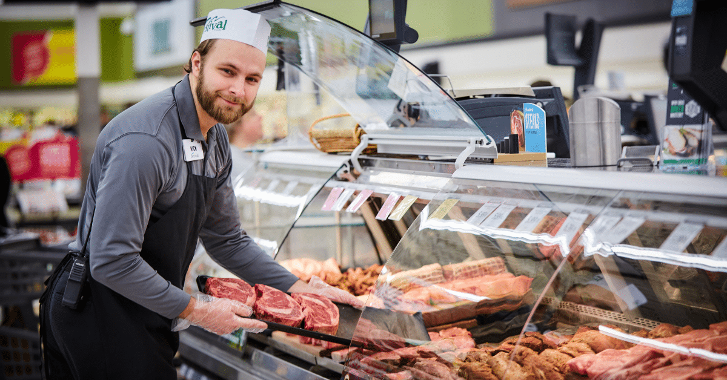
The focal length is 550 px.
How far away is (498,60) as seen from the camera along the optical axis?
745 centimetres

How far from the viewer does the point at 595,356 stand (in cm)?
162

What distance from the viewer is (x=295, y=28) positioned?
2.34 metres

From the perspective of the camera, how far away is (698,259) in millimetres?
1415

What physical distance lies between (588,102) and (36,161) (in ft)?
27.1

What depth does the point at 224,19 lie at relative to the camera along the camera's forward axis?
1.96 metres

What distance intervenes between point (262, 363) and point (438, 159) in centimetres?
111

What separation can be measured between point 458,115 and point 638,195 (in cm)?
83

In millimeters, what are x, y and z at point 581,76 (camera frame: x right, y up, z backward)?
(1853, 967, -4691)

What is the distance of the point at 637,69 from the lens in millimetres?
6703

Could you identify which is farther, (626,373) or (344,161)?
(344,161)

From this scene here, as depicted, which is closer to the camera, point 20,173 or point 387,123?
point 387,123

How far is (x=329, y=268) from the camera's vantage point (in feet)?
9.61

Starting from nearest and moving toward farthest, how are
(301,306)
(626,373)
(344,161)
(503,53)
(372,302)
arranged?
(626,373) < (372,302) < (301,306) < (344,161) < (503,53)

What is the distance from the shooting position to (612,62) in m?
6.67

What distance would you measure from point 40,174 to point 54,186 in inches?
63.1

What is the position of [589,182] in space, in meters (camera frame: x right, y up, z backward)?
(0.66, 0.02, -1.60)

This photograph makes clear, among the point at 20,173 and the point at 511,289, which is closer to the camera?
the point at 511,289

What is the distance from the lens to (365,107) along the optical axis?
105 inches

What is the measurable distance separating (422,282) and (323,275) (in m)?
1.07

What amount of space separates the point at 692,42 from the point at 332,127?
2.71 metres

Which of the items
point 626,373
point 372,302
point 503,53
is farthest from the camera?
point 503,53

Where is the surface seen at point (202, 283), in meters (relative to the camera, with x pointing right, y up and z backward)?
(-0.63, -0.37, -2.18)
